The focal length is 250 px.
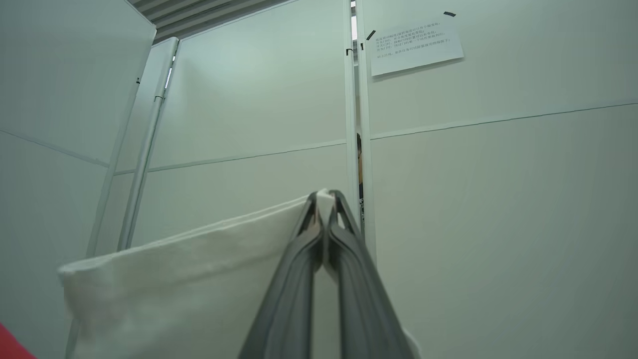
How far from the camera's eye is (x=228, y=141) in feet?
2.596

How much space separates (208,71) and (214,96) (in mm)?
130

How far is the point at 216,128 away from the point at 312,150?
0.361 m

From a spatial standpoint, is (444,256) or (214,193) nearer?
(444,256)

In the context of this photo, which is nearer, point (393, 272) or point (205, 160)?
point (393, 272)

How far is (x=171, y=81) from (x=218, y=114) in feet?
1.033

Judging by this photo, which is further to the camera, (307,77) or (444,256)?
(307,77)

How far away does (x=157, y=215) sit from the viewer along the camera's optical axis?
2.572 feet

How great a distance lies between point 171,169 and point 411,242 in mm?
790

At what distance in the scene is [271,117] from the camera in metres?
0.769

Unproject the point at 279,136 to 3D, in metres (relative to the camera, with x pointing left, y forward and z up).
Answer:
(0.121, 0.740, 0.124)

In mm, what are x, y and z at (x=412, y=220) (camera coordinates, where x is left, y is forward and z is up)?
(-211, 560, -98)

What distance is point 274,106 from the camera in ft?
2.551

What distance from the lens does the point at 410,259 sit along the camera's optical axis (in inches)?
21.26

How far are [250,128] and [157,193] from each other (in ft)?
1.281

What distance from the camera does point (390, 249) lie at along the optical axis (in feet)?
1.829

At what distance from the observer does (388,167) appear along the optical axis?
0.610 metres

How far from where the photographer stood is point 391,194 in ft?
1.933

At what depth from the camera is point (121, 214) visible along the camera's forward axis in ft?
2.678

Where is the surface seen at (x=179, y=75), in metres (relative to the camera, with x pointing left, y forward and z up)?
(0.556, 0.956, 0.405)

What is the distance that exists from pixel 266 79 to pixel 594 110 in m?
0.854
